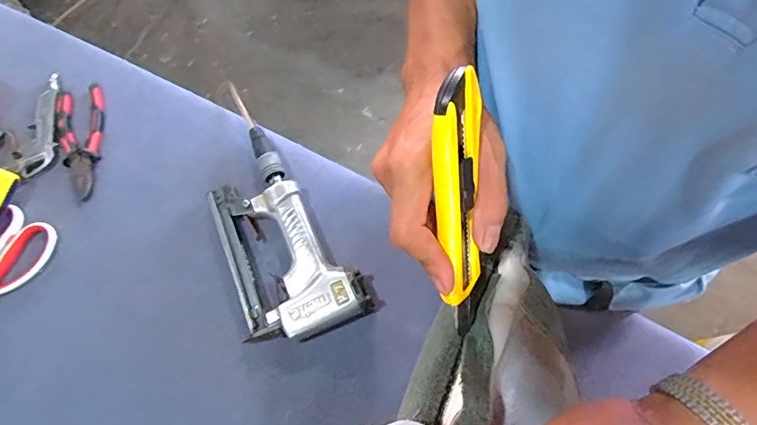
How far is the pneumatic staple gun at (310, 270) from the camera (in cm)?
53.0
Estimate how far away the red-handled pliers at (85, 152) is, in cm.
58.3
